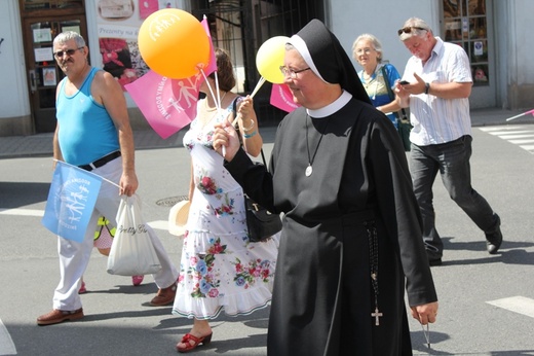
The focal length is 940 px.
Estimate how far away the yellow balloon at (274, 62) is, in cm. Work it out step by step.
Endpoints: (278, 35), (272, 83)
Actual size: about 26.1 cm
Size in the image = sqrt((278 - 272)^2 + (83 - 35)^2) = 48 px
Depth = focal length * actual size / size in the image = 940 * 26.1 / 48 = 511.1 cm
